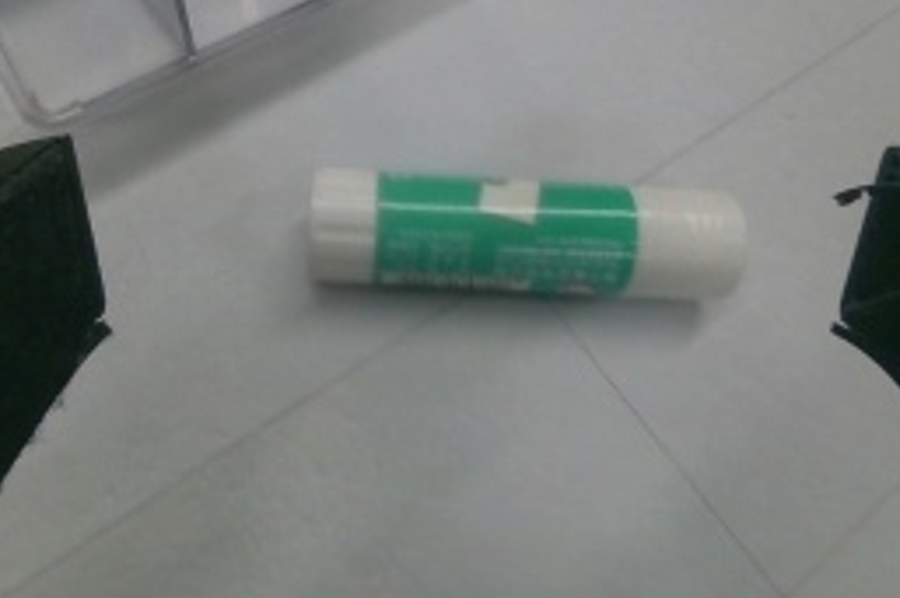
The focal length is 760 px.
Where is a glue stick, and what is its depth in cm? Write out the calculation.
Pixel: (460, 232)
Opposite edges: (309, 224), (743, 249)
Apparent size = sqrt((743 - 309)^2 + (249 - 224)^2) = 435 px
True size: about 9.3 cm
Distance from the camera = focal length * true size / apparent size = 760 * 9.3 / 435 = 16.2 cm
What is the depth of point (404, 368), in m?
0.166
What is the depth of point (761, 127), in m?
0.205
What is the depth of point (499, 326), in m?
0.173
